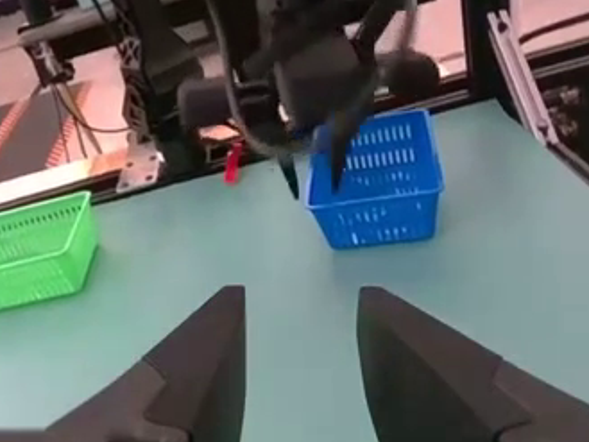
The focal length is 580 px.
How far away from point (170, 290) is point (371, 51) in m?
0.284

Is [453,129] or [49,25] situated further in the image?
[49,25]

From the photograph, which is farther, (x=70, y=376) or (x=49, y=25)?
(x=49, y=25)

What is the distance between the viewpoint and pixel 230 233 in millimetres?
581

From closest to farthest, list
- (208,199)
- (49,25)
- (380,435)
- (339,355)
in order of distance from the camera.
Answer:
1. (380,435)
2. (339,355)
3. (208,199)
4. (49,25)

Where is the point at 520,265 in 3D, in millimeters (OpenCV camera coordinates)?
(172, 34, 459)

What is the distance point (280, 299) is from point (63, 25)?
753mm

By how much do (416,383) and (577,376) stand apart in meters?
0.341

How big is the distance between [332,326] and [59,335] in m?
0.249

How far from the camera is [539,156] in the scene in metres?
0.572

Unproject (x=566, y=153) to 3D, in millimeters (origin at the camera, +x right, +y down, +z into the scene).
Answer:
(257, -65, 569)

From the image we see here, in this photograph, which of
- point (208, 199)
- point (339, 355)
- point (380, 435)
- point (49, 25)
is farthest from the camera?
point (49, 25)

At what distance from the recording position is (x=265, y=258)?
1.757ft

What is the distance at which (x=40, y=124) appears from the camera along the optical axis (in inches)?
135.29

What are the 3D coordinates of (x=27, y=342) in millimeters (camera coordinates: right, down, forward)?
(-243, 111, 511)

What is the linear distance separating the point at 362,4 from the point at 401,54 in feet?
0.185

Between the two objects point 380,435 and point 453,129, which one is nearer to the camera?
point 380,435

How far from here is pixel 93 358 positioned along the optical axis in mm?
477

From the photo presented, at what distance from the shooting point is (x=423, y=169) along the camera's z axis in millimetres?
552

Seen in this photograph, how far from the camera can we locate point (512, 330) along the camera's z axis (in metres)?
0.411

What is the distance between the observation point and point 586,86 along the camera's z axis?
0.680 m

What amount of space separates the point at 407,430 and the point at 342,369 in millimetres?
341

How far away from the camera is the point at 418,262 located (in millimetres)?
487
